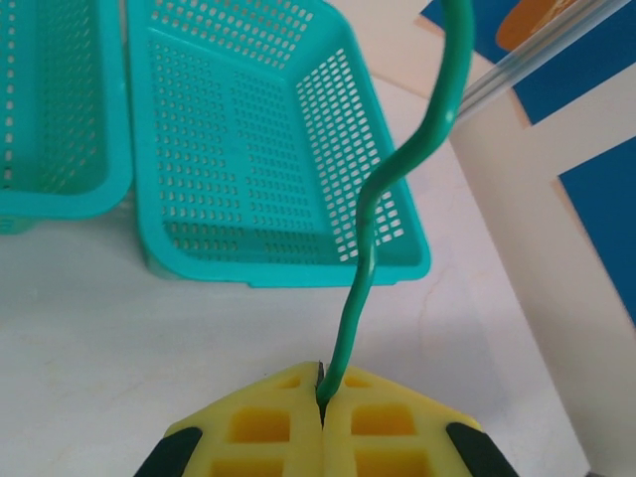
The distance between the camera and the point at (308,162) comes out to 18.6 inches.
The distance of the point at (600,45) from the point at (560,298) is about 17.5 inches.
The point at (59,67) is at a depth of 11.2 inches.
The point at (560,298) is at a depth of 27.2 inches.
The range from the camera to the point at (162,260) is 8.1 inches.
